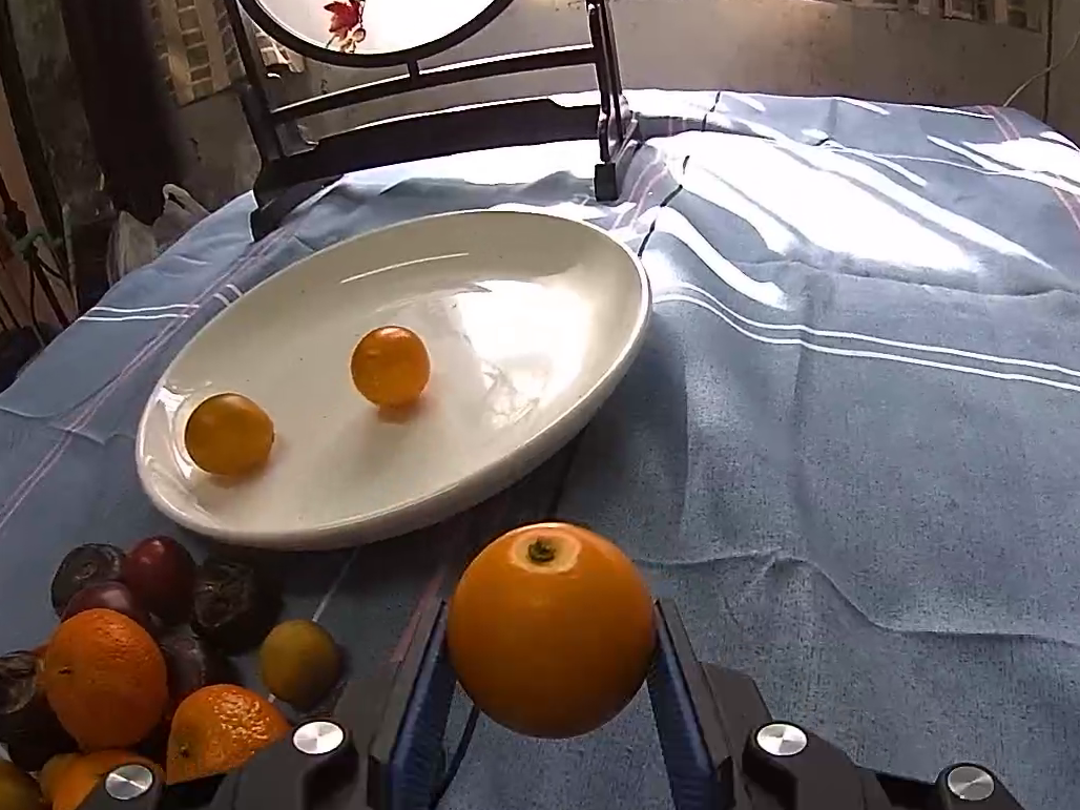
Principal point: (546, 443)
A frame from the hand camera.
Identify the tangerine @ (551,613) and give its position relative to the camera as x, y, z in inches, using the axes x right, y down, z forward.
0.0, 0.9, 3.8
